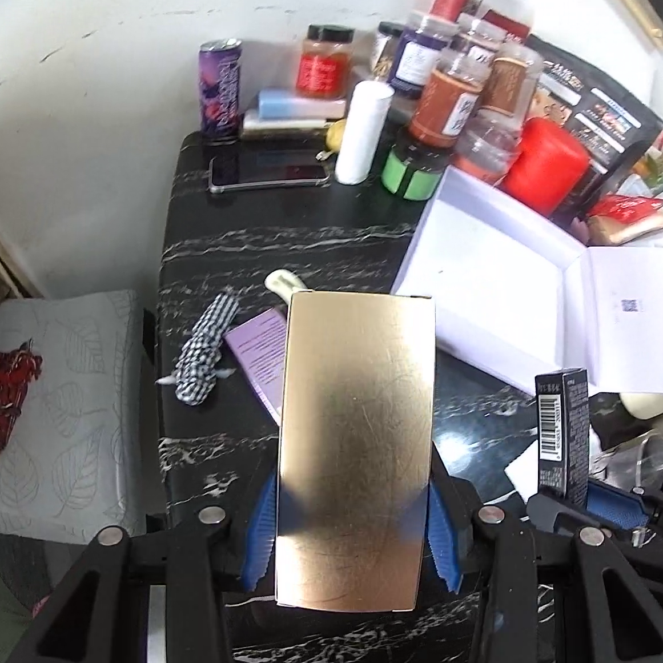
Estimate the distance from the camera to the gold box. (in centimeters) Estimated at 9.4 cm.
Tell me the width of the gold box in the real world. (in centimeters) My estimate is 4.3 cm.
